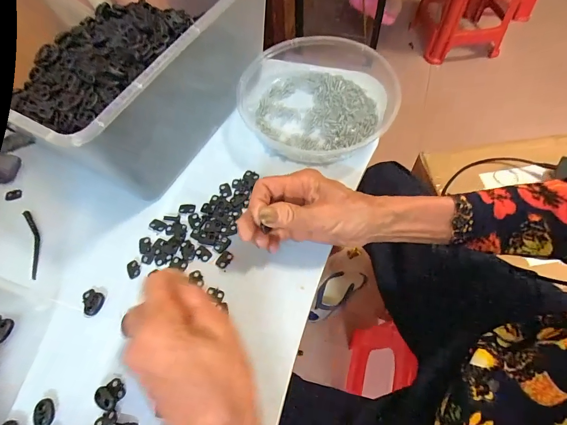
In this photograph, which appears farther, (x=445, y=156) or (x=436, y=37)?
(x=436, y=37)

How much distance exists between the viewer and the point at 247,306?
1.018ft

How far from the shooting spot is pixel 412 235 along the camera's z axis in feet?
1.022

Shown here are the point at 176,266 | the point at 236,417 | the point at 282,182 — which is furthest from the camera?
the point at 176,266

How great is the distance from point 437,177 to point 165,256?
0.557 m

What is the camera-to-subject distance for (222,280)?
323mm

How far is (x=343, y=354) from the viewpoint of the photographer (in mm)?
884

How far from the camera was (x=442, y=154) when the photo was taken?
0.683m

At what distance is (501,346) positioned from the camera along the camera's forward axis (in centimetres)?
33.8

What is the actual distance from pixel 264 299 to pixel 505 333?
10.46 inches

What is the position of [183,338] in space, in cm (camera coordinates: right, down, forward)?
(-5.9, 7.5, 19.3)

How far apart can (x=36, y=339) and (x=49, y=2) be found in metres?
0.468

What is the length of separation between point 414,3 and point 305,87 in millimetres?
1612

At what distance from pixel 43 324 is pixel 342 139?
1.191 ft

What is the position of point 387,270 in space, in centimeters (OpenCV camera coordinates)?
(15.3, 8.5, 47.9)

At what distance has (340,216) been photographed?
0.279 meters

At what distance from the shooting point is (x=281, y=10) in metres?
1.380

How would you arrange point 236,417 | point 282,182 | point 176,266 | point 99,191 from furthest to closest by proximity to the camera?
point 99,191
point 176,266
point 282,182
point 236,417

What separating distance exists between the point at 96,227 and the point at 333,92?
0.327 metres

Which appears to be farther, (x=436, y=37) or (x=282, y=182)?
(x=436, y=37)

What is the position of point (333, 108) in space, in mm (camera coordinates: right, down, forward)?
(64, -131, 411)

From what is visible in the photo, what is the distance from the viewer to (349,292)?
0.952 m

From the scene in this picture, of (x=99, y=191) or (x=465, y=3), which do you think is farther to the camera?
(x=465, y=3)
